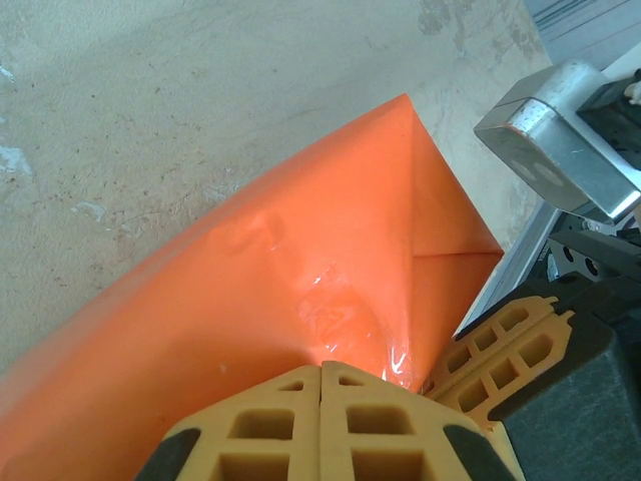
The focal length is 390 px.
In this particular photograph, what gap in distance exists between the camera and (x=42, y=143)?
197 millimetres

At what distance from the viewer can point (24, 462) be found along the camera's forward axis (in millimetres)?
69

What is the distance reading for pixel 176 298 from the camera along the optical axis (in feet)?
0.261

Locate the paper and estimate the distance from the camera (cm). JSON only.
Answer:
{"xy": [301, 272], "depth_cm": 9.4}

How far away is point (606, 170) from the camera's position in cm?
9.8

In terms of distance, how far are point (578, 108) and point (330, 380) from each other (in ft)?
0.286

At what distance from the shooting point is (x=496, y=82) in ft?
1.430

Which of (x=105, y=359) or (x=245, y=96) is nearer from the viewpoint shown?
(x=105, y=359)

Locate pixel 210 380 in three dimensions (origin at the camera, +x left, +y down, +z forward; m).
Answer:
(0.022, 0.029, 0.080)

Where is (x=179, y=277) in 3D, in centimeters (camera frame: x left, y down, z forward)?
(2.9, 0.8, 8.2)

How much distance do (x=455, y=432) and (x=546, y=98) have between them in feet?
0.267

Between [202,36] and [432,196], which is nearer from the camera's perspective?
[432,196]

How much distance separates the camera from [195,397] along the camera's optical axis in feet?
0.255

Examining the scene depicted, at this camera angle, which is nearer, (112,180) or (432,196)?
(432,196)

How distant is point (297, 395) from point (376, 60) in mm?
324

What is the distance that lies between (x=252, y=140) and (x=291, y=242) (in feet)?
0.606

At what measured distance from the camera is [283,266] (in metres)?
0.092

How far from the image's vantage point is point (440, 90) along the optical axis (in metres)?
0.380
